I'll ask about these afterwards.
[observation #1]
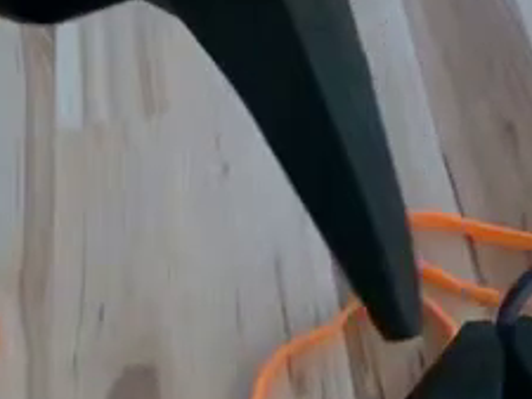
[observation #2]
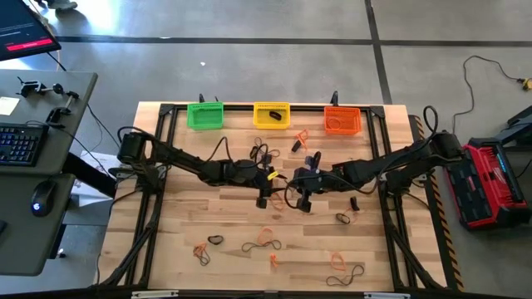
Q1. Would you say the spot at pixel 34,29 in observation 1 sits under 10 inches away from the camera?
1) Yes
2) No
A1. 2) No

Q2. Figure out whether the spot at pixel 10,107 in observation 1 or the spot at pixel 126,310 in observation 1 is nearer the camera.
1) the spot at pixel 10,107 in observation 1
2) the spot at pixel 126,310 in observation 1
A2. 2) the spot at pixel 126,310 in observation 1

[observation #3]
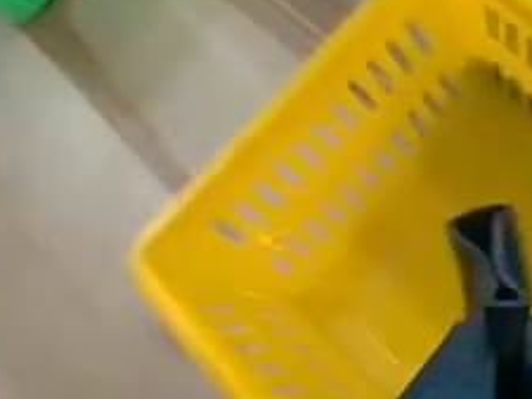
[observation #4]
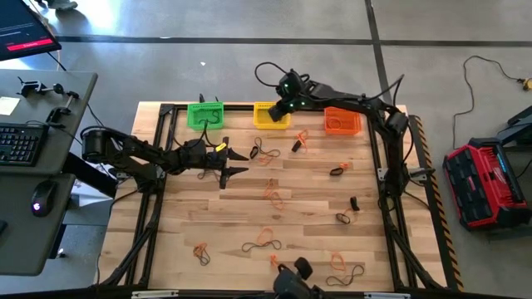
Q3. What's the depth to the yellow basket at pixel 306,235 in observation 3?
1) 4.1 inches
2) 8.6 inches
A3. 2) 8.6 inches

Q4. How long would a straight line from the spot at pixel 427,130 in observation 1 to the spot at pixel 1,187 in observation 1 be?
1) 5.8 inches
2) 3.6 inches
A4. 1) 5.8 inches

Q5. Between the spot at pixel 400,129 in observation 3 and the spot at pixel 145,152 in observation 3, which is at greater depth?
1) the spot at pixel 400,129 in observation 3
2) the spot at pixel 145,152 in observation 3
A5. 2) the spot at pixel 145,152 in observation 3

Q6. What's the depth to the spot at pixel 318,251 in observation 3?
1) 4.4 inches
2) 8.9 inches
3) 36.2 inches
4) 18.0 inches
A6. 2) 8.9 inches

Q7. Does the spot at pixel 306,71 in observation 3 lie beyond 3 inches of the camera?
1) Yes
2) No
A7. 1) Yes

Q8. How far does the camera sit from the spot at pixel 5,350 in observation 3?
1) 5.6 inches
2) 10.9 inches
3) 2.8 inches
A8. 2) 10.9 inches

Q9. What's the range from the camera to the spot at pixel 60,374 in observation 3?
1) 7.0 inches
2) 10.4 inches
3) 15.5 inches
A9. 2) 10.4 inches

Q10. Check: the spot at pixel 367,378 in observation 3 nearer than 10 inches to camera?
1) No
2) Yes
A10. 2) Yes

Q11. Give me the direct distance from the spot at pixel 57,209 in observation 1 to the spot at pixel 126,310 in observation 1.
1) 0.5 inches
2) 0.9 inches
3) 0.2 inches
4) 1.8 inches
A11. 4) 1.8 inches

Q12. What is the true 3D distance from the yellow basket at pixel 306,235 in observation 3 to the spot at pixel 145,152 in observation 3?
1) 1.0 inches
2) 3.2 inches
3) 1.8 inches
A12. 2) 3.2 inches

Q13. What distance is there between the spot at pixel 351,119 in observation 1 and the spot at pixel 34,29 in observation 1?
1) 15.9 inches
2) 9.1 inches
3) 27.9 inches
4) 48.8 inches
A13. 2) 9.1 inches

